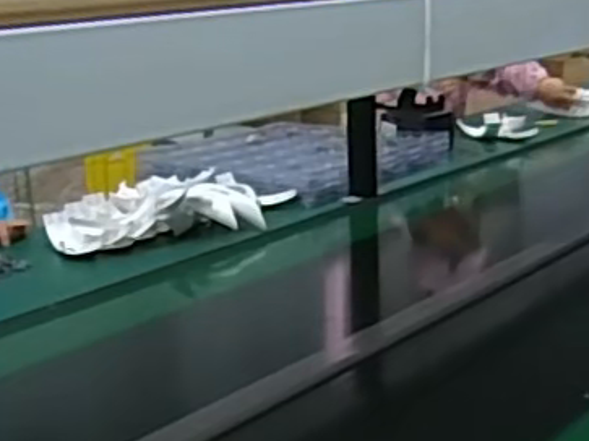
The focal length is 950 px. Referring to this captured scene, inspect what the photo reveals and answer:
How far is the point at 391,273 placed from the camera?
287.6 cm

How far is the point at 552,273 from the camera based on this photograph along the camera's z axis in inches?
91.92

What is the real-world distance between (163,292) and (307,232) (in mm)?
363

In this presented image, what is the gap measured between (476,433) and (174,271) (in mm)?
602

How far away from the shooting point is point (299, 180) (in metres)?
1.881

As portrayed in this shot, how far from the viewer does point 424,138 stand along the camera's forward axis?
7.234 ft

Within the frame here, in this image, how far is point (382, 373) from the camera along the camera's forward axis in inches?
76.73

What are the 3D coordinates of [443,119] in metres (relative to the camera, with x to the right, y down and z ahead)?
(0.358, -0.243, 2.283)

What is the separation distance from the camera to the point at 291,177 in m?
1.895

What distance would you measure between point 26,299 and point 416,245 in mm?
1579

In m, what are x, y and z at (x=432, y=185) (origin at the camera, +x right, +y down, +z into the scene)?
(0.318, -0.080, 2.192)

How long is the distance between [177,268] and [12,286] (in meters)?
0.279

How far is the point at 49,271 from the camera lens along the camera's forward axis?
1.562 m

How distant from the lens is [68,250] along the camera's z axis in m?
1.583

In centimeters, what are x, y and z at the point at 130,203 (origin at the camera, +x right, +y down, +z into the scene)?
(-29.9, -3.1, 172.2)

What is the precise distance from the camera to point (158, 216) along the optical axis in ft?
5.353
